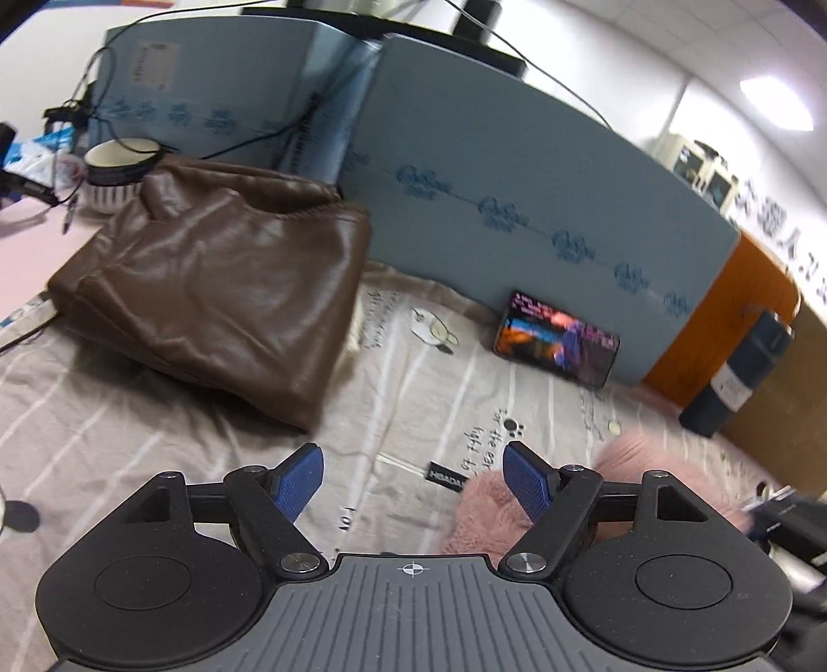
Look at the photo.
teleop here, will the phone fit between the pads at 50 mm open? no
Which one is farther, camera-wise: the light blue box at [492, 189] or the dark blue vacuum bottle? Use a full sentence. Of the light blue box at [492, 189] and the dark blue vacuum bottle, the more distant from the viewpoint is the dark blue vacuum bottle.
